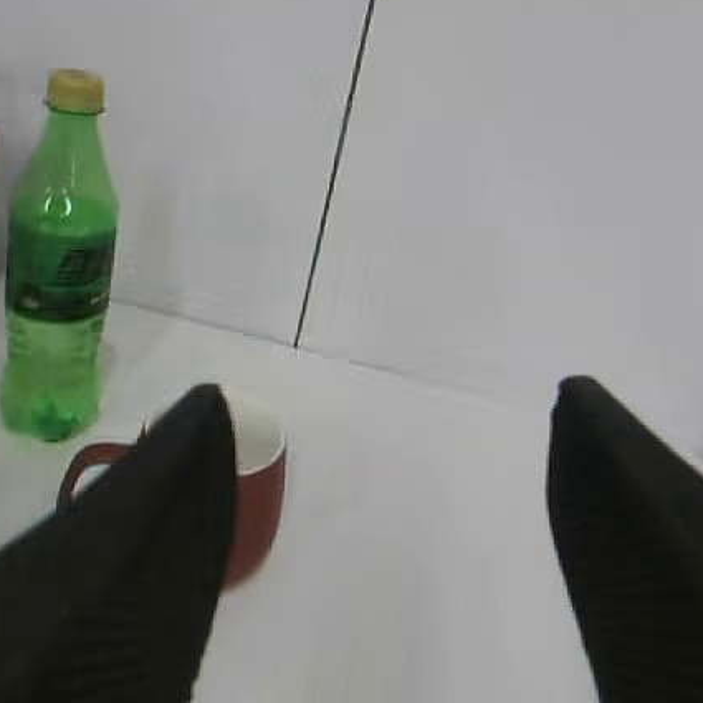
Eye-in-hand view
Q1. To touch the cup and then the green soda bottle seen at (65,205), should the gripper travel to the right or left?
A1. Left

Q2. After a quarter turn clockwise of the image, which of the green soda bottle seen at (65,205) or the cup lies closer to the left edge?
A2. The cup

Q3. Would 'it's to the right of the cup' be a correct hint for locating the green soda bottle seen at (65,205) in this photo?
A3. No

Q4. If y counts upward from the bottom of the image, does max(y of the cup, y of the green soda bottle seen at (65,205)) equal the y of the cup?
A4. No

